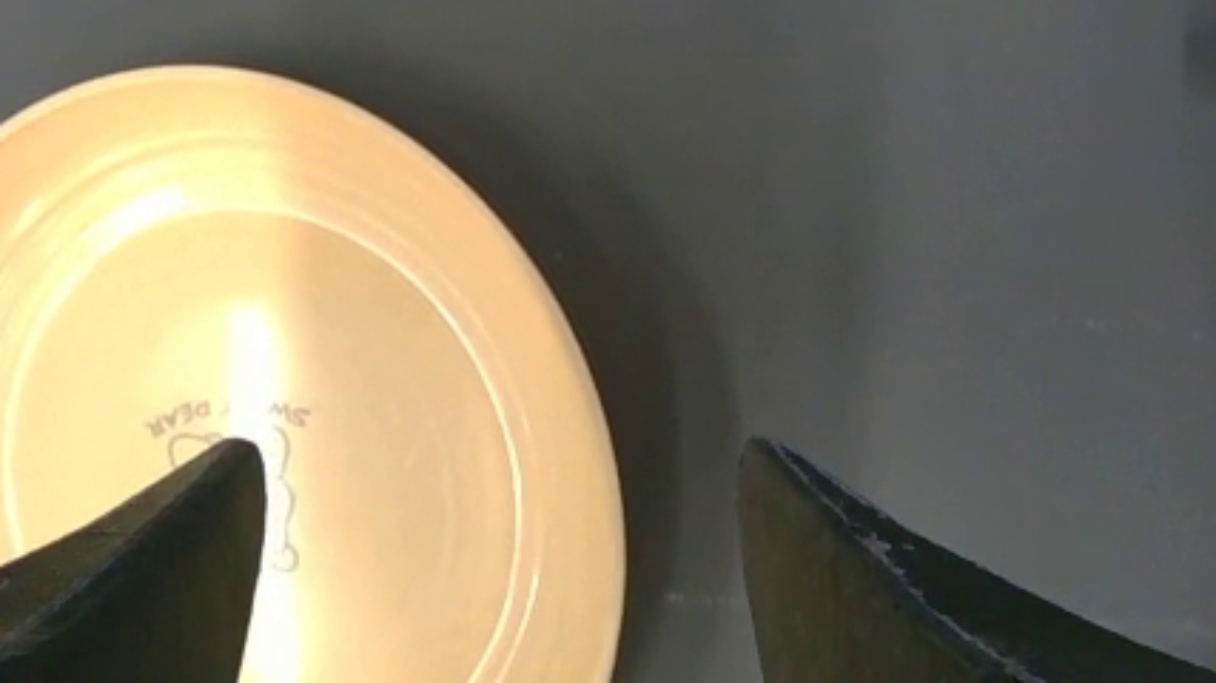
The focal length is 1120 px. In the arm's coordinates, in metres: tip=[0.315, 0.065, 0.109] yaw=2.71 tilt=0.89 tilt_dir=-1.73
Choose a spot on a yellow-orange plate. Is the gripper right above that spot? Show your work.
Yellow-orange plate: pixel (175, 260)
Spot straight below the gripper: (613, 410)
Gap right in the picture ≈ -0.109 m
Gap up in the picture ≈ 0.029 m
Picture right, in the arm's axes = (cos(yaw), sin(yaw)) = (cos(2.71), sin(2.71)) = (-0.908, 0.418)
Picture up, in the arm's axes = (-sin(yaw), cos(yaw)) = (-0.418, -0.908)
Move = gap right * picture right + gap up * picture up = -0.109 * (-0.908, 0.418) + 0.029 * (-0.418, -0.908) = (0.087, -0.072) m
Goal = tip + move = (0.315, 0.065) + (0.087, -0.072) = (0.402, -0.007) m
Length of the move = sqrt(0.087^2 + (-0.072)^2) = 0.113 m
Lined up (within 0.02 m)? 0.113 >= 0.02, so no
